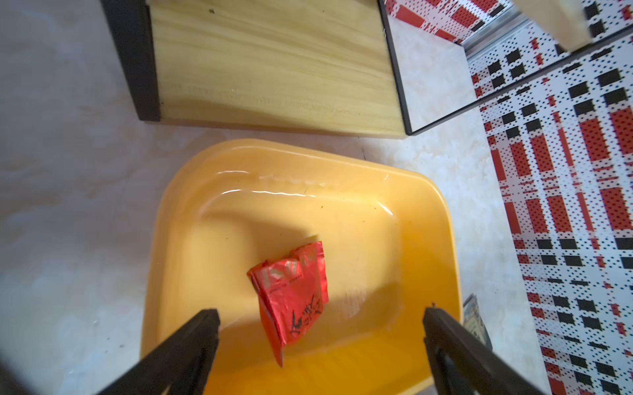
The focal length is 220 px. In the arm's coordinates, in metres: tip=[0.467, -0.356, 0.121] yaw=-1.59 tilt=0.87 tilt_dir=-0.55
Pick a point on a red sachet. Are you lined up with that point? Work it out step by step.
Red sachet: pixel (288, 281)
Going straight down, the gripper lands at: (277, 301)
Error right in the image ≈ 0.010 m
Error up in the image ≈ 0.010 m
Image right, in the arm's axes = (cos(yaw), sin(yaw)) = (cos(-1.59), sin(-1.59)) = (-0.019, -1.000)
Image up, in the arm's axes = (-sin(yaw), cos(yaw)) = (1.000, -0.019)
Move = error right * image right + error up * image up = 0.010 * (-0.019, -1.000) + 0.010 * (1.000, -0.019) = (0.010, -0.010) m
New position = tip + move = (0.467, -0.356) + (0.010, -0.010) = (0.477, -0.366) m
Distance to move = sqrt(0.010^2 + (-0.010)^2) = 0.014 m
Lined up (within 0.02 m)? 0.014 < 0.02, so yes
